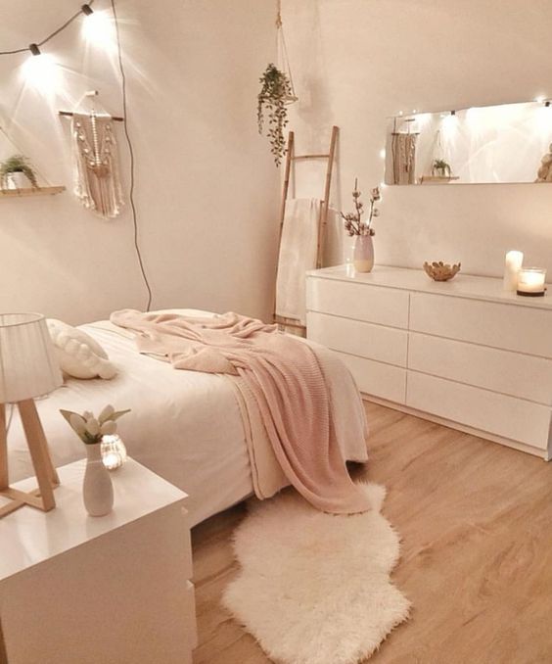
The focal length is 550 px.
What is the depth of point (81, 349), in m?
2.033
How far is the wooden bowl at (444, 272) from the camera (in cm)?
302.7
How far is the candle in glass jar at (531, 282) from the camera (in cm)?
262.7
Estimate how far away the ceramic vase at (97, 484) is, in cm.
131.6
